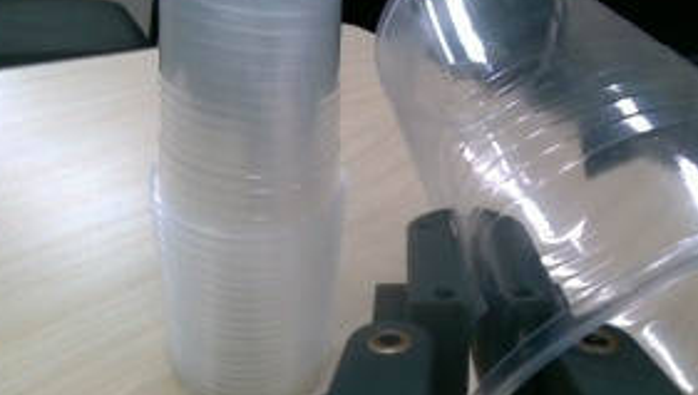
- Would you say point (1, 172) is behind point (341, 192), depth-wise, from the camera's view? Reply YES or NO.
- YES
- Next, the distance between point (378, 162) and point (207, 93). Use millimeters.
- About 262 mm
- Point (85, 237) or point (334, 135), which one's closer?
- Point (334, 135)
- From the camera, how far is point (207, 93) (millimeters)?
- About 161 mm
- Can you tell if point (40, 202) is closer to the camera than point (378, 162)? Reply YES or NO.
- YES
